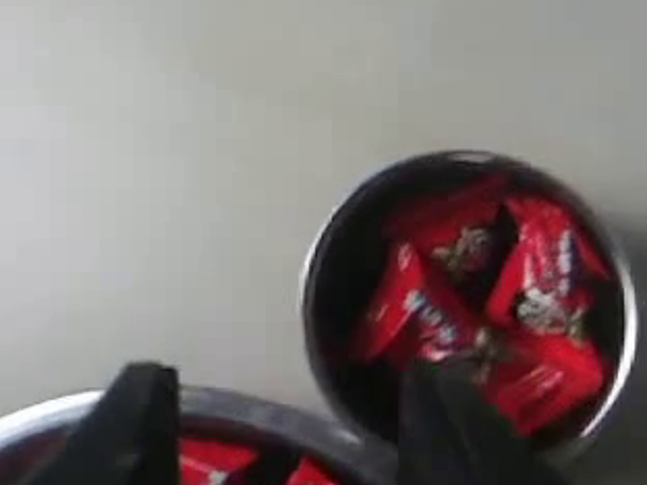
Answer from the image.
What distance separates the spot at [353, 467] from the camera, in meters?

Maybe 0.247 m.

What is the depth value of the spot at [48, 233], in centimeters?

Depth: 31.5 cm.

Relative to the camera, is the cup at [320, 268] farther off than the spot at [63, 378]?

no

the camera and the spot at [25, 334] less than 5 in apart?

no

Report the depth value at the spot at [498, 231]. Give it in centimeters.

Depth: 22.2 cm.

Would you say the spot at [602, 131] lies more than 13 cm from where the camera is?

yes

